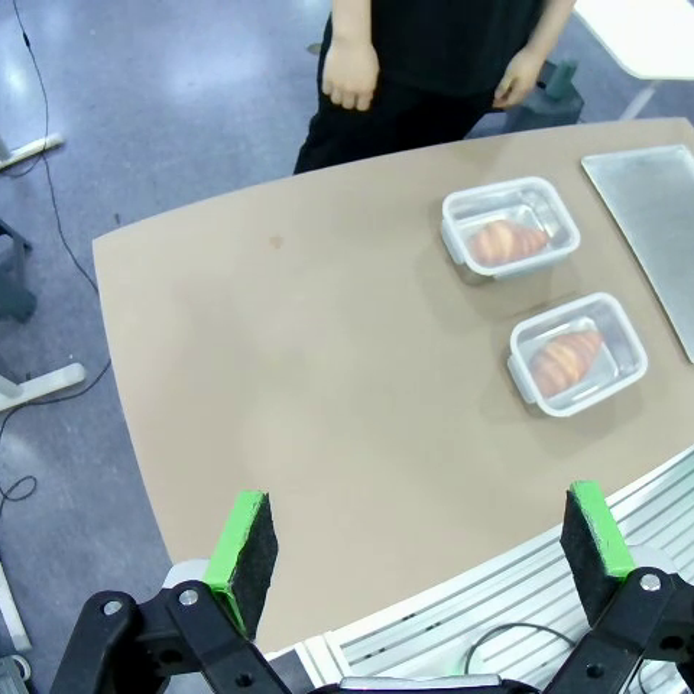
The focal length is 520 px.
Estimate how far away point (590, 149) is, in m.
0.883
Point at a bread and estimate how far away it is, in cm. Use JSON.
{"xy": [561, 365], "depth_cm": 67.6}
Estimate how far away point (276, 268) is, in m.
0.678
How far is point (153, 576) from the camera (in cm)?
123.9
